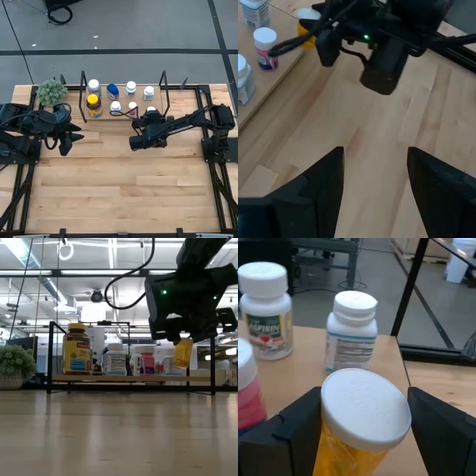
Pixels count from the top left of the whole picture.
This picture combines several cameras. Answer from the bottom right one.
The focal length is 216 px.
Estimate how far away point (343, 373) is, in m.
0.11
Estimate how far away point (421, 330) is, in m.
2.21
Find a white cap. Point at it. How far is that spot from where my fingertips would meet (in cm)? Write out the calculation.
Where the fingertips would meet: pixel (368, 394), depth ≈ 10.9 cm
White cap: pixel (365, 411), depth ≈ 9.4 cm
Ahead = object depth - fingertip depth = 9.4 - 10.9 = -1.5 cm
Right of the fingertips ≈ -0.3 cm
Down from the fingertips ≈ 0.5 cm
Straight-line distance = sqrt(ahead^2 + right^2 + down^2) = sqrt((-1.5)^2 + (-0.3)^2 + 0.5^2) = 1.6 cm
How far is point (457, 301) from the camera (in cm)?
289.0
